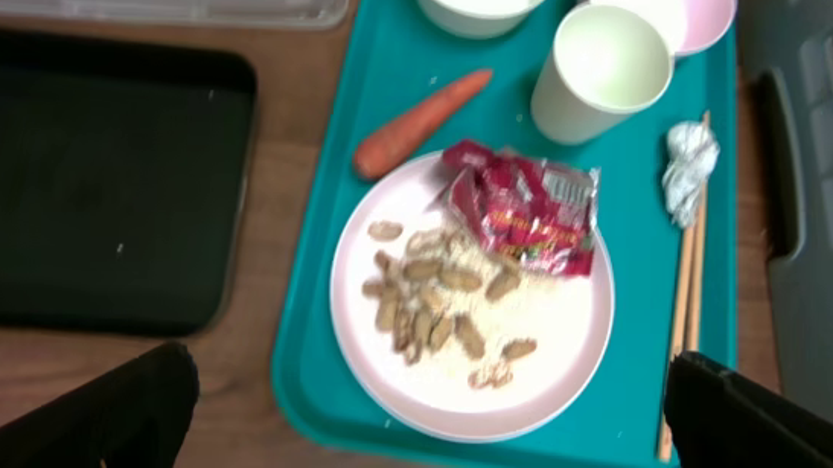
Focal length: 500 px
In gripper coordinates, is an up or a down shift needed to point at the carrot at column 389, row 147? down
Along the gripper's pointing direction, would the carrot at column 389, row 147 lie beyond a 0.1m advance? Yes.
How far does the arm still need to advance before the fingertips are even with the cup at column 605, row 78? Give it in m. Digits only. 0.283
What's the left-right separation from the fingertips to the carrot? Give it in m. 0.029 to the left
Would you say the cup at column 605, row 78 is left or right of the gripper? right
